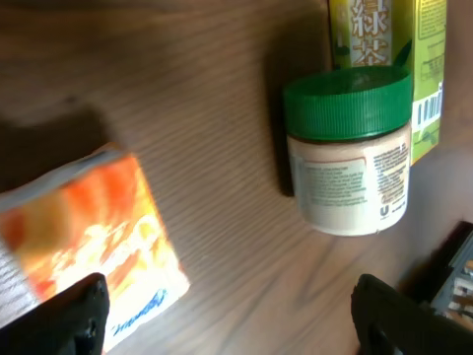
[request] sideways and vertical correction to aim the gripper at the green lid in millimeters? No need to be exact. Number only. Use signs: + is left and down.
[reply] (-56, -37)
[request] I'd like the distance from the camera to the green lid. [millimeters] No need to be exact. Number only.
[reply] 149
